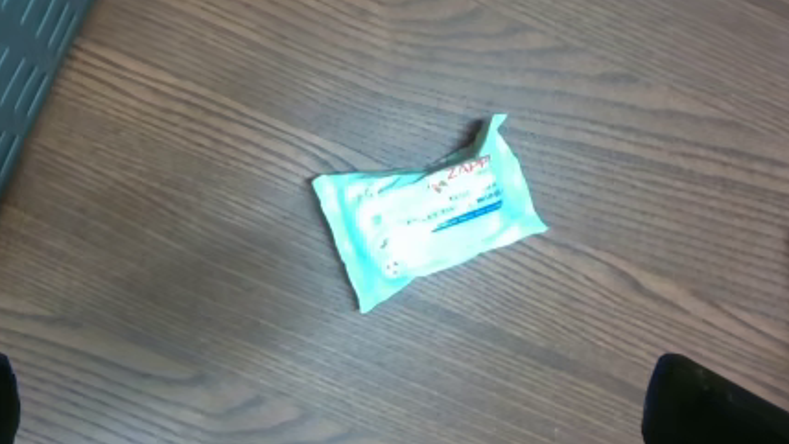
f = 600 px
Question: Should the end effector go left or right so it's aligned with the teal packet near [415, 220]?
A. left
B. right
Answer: B

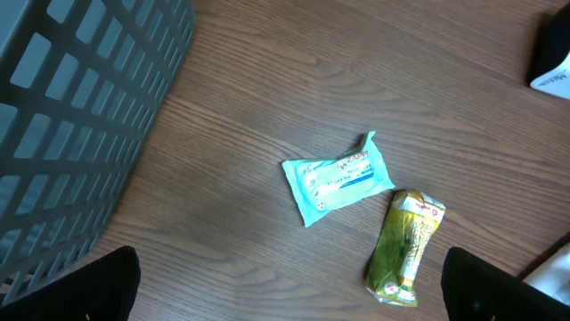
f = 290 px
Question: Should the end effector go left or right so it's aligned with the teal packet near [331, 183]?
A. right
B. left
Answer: A

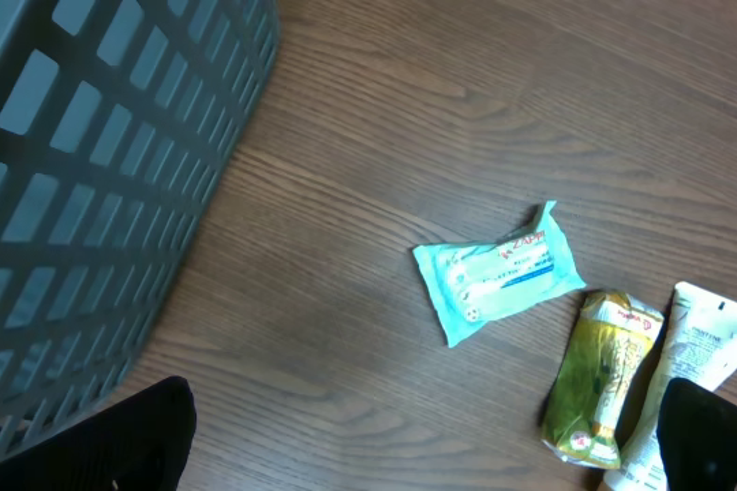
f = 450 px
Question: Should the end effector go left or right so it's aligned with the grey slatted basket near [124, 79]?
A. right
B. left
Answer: B

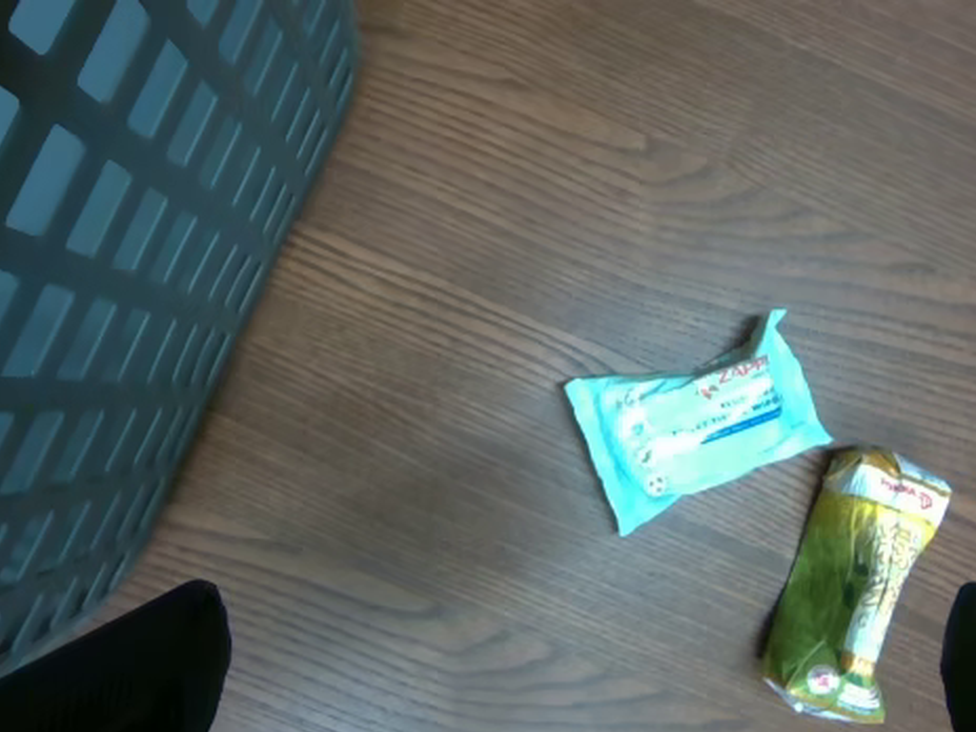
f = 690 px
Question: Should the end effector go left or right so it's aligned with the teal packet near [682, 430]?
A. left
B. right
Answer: B

